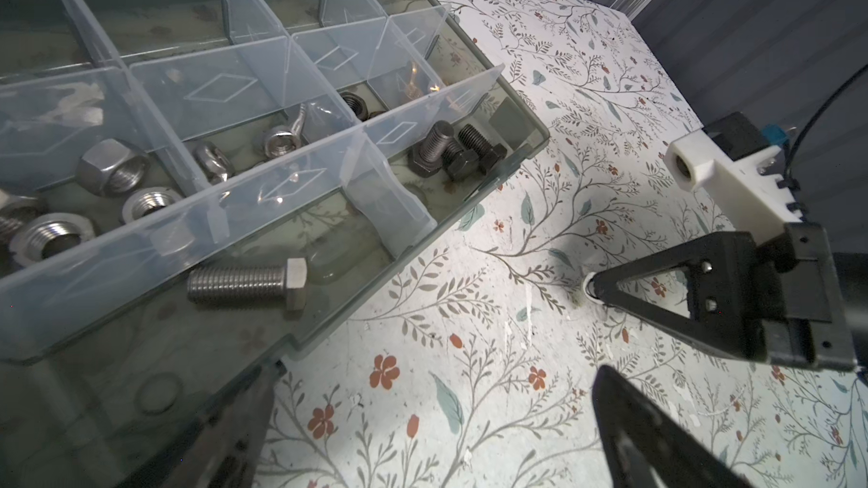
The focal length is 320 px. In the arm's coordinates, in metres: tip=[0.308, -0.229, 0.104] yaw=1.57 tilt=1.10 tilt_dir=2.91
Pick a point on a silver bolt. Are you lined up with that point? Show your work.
Silver bolt: at (217, 285)
Spot straight below the gripper: (360, 400)
Error right in the image ≈ -0.075 m
Error up in the image ≈ 0.039 m
Image right, in the arm's axes = (cos(yaw), sin(yaw)) = (cos(1.57), sin(1.57)) = (0.001, 1.000)
Image up, in the arm's axes = (-sin(yaw), cos(yaw)) = (-1.000, 0.001)
Move = error right × image right + error up × image up = -0.075 × (0.001, 1.000) + 0.039 × (-1.000, 0.001) = (-0.039, -0.075) m
Target = tip + move = (0.308, -0.229) + (-0.039, -0.075) = (0.269, -0.304) m
Length of the move = √((-0.039)² + (-0.075)²) = 0.085 m
Lined up (within 0.02 m)? 0.085 ≥ 0.02, so no
